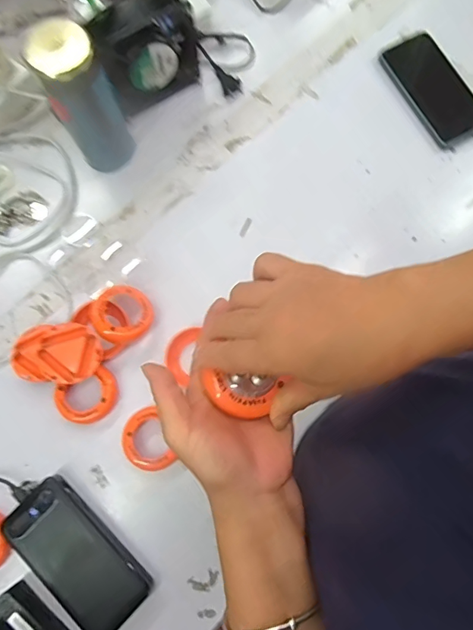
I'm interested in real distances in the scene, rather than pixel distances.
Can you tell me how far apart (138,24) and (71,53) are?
110 mm

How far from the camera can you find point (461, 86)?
562mm

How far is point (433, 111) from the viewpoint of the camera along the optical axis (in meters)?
0.554

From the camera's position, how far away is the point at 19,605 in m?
0.434

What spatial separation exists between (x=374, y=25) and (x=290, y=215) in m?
0.300

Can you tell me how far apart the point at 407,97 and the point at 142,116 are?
0.341 m

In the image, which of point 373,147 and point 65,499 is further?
point 373,147

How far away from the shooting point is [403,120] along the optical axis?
0.558 meters

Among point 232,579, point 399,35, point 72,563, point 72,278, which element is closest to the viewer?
point 232,579

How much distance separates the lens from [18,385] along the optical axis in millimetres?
504

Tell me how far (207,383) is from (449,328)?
163 mm

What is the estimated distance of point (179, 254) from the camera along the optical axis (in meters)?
0.537

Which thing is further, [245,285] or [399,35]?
[399,35]

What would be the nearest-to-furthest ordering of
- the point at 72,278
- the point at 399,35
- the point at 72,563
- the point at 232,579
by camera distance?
the point at 232,579
the point at 72,563
the point at 72,278
the point at 399,35

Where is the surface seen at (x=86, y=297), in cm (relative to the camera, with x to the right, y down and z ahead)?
(-17.7, -2.1, 52.3)

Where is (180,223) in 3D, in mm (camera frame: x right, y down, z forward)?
(-69, -113, 542)

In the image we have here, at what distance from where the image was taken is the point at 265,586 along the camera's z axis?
277 millimetres

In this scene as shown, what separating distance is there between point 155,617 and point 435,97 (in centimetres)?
68.9

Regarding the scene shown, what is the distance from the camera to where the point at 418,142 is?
1.813 feet

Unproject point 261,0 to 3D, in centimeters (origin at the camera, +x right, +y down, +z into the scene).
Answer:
(3.4, -43.4, 60.4)

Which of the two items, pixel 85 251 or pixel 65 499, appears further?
pixel 85 251

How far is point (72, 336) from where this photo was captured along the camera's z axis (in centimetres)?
48.2

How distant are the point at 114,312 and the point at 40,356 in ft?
0.296
